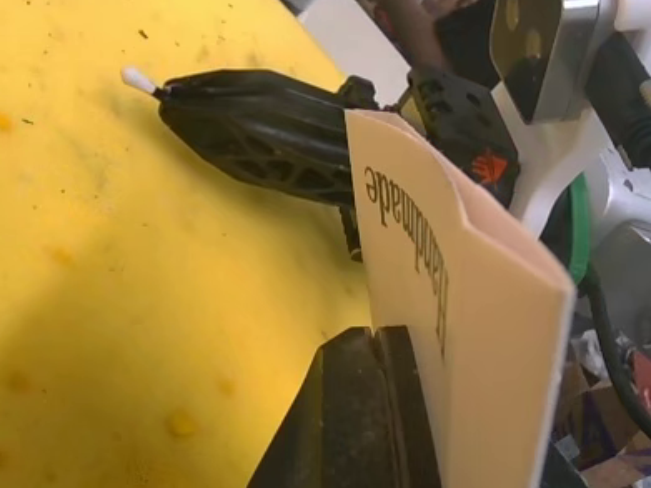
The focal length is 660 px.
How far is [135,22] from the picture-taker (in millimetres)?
225

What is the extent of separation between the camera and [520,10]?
0.583 feet

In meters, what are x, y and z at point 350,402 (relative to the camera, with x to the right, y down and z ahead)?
(0.003, 0.017, 0.070)

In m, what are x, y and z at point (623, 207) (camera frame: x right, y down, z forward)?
(0.104, -0.013, 0.229)

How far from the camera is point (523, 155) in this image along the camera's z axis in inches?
7.69

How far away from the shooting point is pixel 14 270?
13.2 centimetres

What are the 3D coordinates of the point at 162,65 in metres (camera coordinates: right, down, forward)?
(-0.053, -0.058, 0.220)

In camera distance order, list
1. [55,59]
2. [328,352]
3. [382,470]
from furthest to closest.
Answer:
[55,59]
[328,352]
[382,470]

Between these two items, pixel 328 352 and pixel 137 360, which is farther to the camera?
pixel 137 360

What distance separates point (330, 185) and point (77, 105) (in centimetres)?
7.5

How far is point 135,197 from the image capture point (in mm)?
172

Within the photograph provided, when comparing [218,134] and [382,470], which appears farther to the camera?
[218,134]

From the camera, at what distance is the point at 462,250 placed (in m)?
0.06

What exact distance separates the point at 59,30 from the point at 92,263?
0.266ft

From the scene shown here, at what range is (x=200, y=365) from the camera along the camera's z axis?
0.504 ft

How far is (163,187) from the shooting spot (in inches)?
7.22

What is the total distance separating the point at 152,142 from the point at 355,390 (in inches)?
5.44

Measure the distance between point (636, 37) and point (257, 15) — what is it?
0.20 metres

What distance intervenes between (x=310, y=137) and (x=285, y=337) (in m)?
0.06

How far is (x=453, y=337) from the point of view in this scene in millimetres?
60

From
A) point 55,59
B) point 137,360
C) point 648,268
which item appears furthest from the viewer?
point 648,268

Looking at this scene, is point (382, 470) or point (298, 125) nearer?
point (382, 470)
